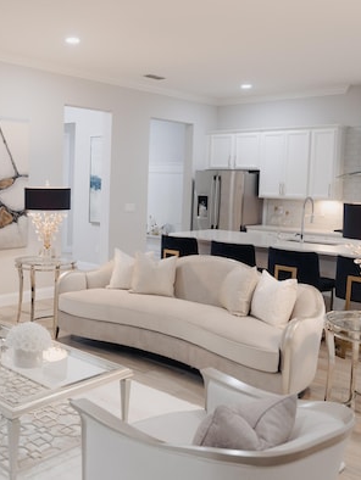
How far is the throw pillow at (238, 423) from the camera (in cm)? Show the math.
Edge pixels: (196, 430), (295, 421)
Real size: about 33.7 cm
Size in pixels = sqrt((295 - 196)^2 + (430 - 421)^2) = 99 px
Focal length: about 520 px
Distance = focal length * real size / size in pixels = 520 * 33.7 / 99 = 177.0 cm
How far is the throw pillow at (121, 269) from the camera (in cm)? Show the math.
Edge pixels: (124, 251), (116, 289)
Real size: about 36.1 cm
Size in pixels = sqrt((124 - 116)^2 + (289 - 251)^2) = 39 px
Distance = focal length * real size / size in pixels = 520 * 36.1 / 39 = 481.3 cm
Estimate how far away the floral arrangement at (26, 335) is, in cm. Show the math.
Edge pixels: (5, 336), (51, 336)
Real size: about 27.0 cm
Size in pixels = 51 - 5 = 46 px
Distance = focal length * real size / size in pixels = 520 * 27.0 / 46 = 305.2 cm
